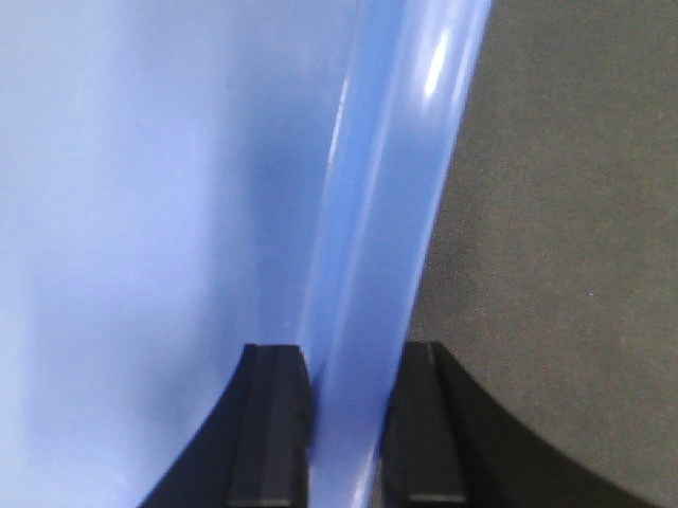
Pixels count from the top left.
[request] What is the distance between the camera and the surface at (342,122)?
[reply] About 5.4 inches.
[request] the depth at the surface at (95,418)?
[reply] About 6.0 inches.
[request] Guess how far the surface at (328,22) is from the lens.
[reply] About 5.3 inches.
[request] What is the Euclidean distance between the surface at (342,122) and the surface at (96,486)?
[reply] About 5.1 inches.
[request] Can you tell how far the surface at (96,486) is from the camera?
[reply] About 6.2 inches.
